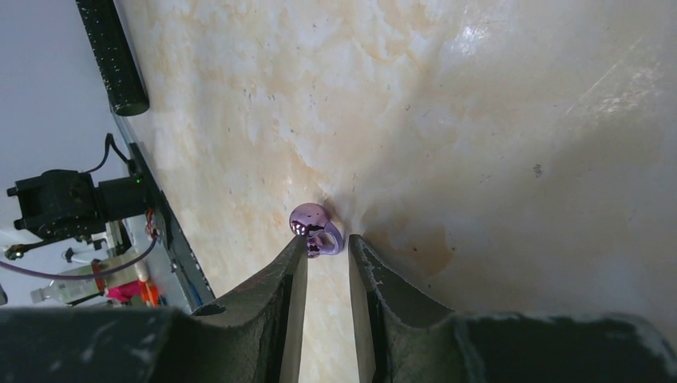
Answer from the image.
What distance is pixel (377, 261) from the camera at? In metres, please. Return JSON.
Answer: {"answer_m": 0.109}
If I'm looking through this camera, how far away is pixel (115, 27)? In metres, please. Return JSON.
Answer: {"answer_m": 0.406}
Estimate the camera's range to pixel (79, 117). In metres, please. Return JSON.
Answer: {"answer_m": 0.698}
